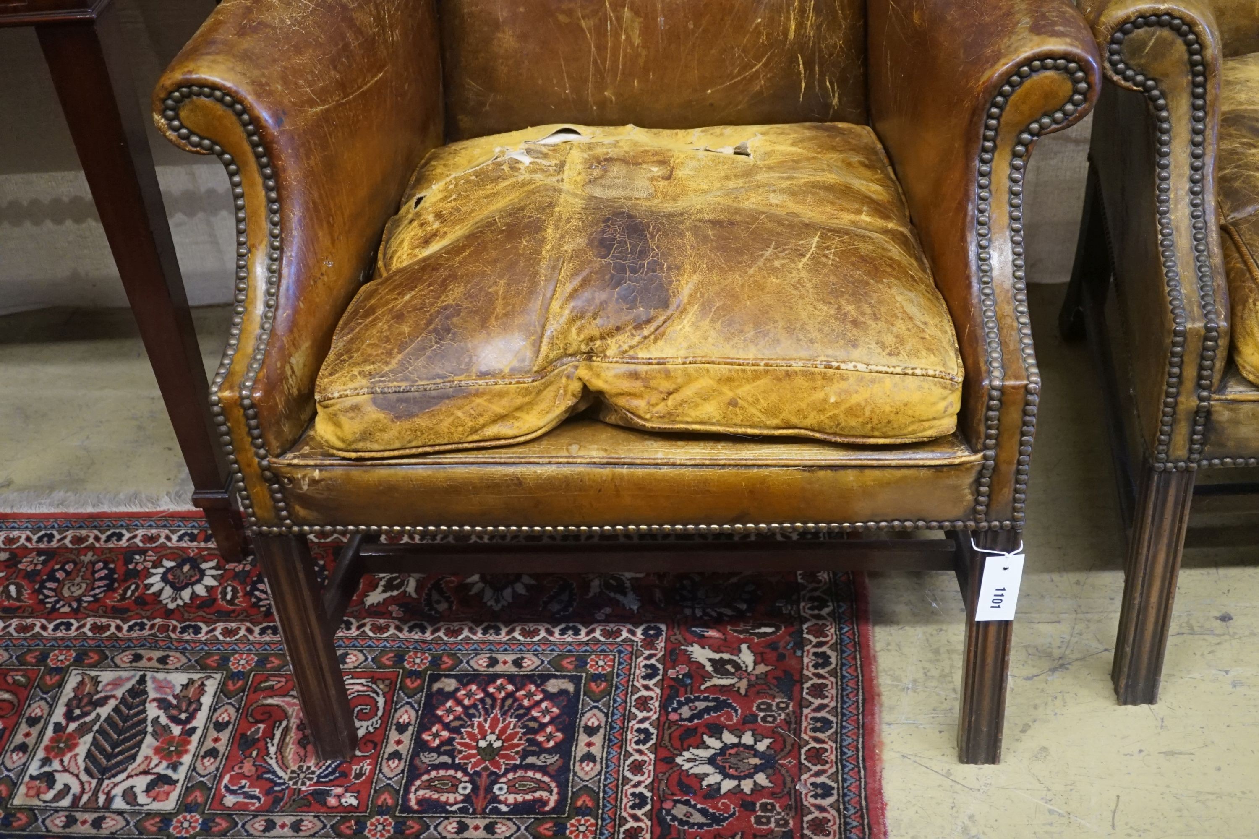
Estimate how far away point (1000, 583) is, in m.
1.403
